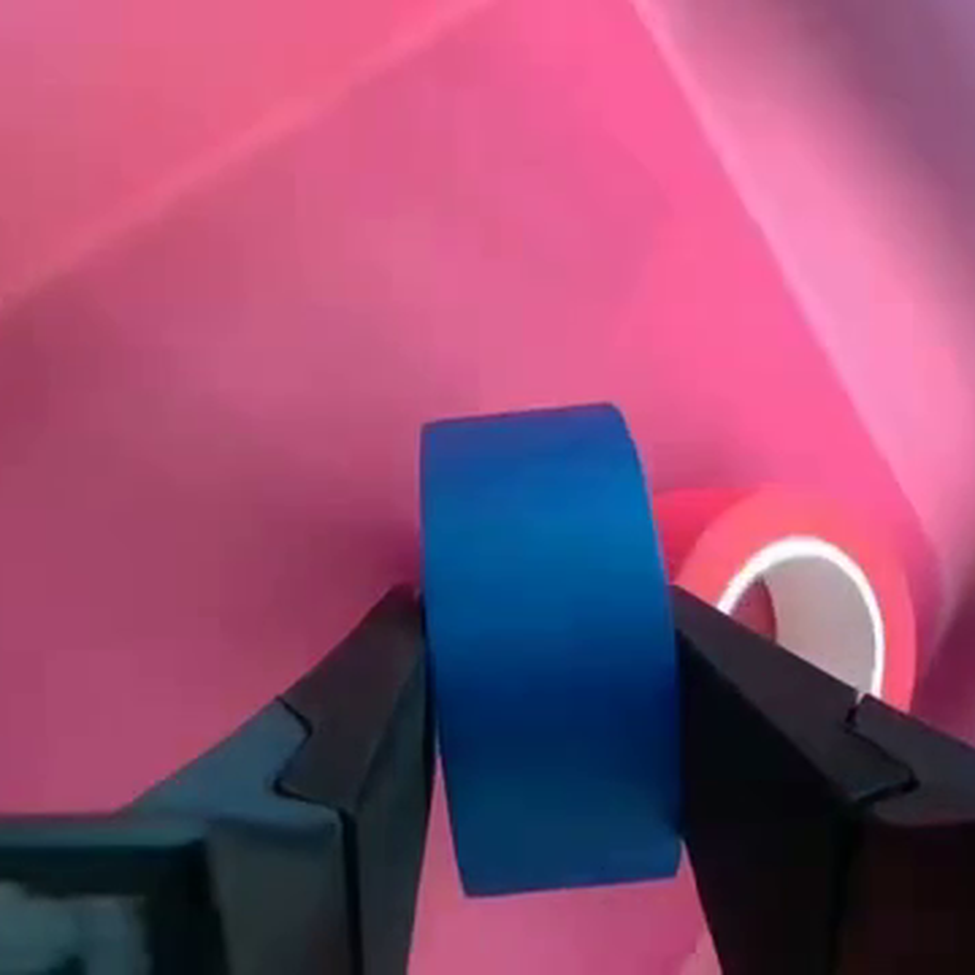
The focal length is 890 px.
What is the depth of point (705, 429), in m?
0.174
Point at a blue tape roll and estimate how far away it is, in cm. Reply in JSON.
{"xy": [548, 610], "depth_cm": 9.0}
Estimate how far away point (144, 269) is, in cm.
12.9
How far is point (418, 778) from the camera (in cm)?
8.7
